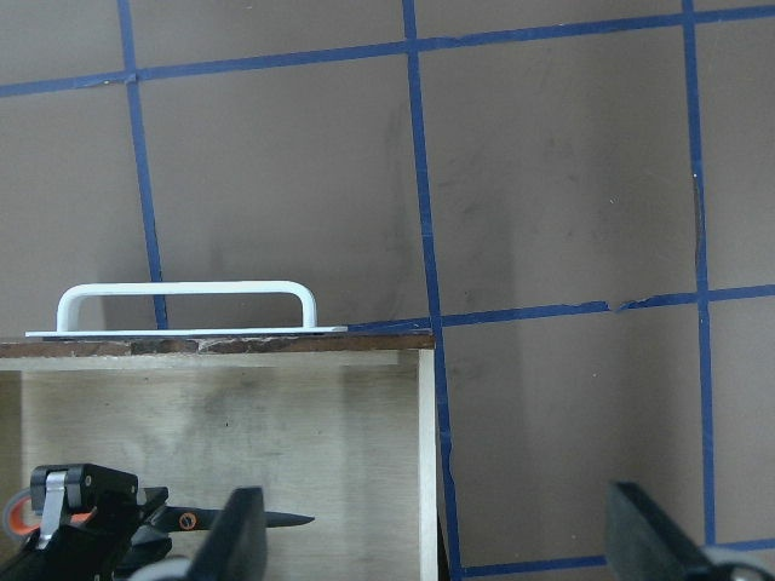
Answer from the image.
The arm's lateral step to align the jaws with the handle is 224 mm to the left.
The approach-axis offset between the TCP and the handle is 211 mm.
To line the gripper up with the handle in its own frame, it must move 27 mm up.
